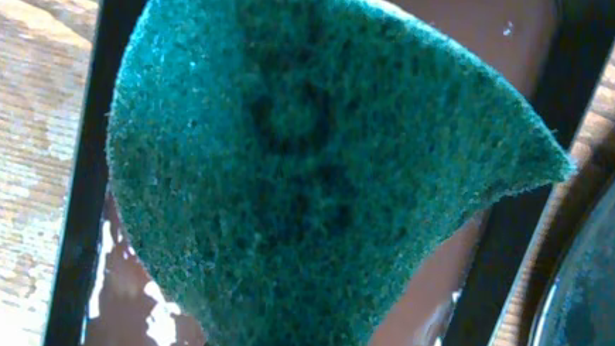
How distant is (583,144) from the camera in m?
0.226

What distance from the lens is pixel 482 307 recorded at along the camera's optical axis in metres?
0.213

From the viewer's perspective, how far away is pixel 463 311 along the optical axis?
0.227 m

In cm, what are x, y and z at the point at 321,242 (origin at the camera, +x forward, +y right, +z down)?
(6.2, 0.2, 0.9)

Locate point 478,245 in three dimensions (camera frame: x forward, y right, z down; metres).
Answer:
(0.228, 0.083, 0.035)

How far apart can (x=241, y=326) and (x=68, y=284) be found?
169mm

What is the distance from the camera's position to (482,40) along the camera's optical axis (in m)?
0.208

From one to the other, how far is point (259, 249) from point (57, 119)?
0.191m

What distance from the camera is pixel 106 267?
225mm

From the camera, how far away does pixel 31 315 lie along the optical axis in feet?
0.770

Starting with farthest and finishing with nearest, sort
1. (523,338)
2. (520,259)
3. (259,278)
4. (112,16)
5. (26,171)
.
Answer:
(523,338)
(26,171)
(520,259)
(112,16)
(259,278)

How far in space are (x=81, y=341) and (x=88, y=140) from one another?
115 mm

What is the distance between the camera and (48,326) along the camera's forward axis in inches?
7.50

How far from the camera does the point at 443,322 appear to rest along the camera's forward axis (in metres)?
0.235

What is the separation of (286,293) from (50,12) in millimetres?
201

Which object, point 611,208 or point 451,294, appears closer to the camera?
point 611,208

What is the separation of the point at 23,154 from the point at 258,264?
0.666 ft

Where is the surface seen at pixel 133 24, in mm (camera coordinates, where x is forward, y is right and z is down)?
(188, -74, -63)

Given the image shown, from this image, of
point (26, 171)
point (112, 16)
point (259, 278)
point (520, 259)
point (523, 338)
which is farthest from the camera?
point (523, 338)

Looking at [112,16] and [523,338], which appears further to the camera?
[523,338]

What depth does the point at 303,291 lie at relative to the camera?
6.2 cm

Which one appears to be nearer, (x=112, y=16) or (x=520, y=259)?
(x=112, y=16)
